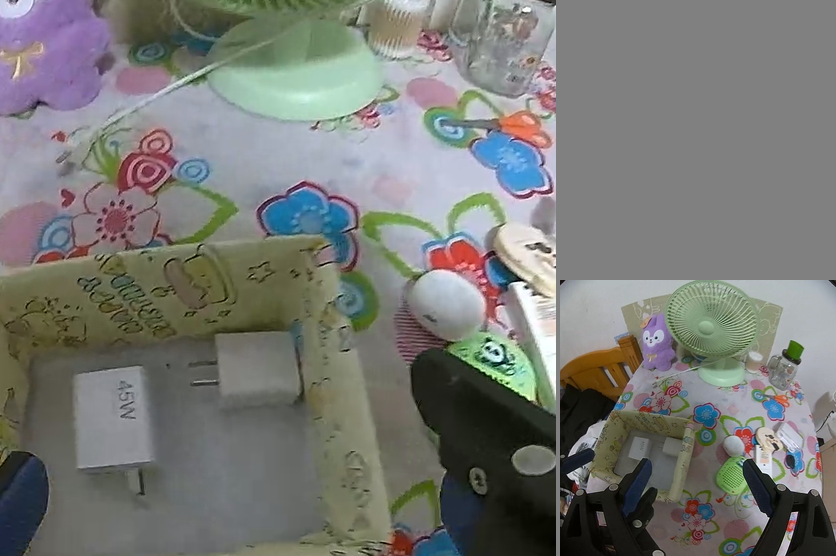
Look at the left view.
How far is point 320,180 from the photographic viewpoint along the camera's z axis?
388 millimetres

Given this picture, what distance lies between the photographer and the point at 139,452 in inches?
9.43

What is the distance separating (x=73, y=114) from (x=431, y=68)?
0.375 meters

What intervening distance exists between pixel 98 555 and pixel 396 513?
0.572 feet

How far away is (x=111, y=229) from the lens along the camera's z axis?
13.98 inches

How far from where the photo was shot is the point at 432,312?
30.9 centimetres

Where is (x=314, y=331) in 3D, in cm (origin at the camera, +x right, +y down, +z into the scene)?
(1.8, 2.6, 24.1)

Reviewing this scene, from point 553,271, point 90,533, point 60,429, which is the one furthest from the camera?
point 553,271

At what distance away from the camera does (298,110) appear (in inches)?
16.65

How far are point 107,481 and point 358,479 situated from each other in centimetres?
15.0

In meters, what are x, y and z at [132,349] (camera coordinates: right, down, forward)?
(-0.088, 0.043, 0.286)

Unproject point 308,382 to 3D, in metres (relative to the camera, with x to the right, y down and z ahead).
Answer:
(0.016, 0.055, 0.256)

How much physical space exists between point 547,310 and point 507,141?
0.651 feet

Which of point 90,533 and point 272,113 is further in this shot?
point 272,113

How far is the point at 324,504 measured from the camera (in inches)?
9.24

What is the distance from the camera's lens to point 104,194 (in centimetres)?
37.0

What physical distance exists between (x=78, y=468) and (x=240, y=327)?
0.421 ft

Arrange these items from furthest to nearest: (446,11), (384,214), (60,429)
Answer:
(446,11)
(384,214)
(60,429)

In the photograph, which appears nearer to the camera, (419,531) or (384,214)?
(419,531)

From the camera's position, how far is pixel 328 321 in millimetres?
223

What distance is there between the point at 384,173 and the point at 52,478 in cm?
33.4

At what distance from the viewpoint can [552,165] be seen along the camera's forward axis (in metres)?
0.425

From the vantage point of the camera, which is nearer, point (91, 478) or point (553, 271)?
point (91, 478)
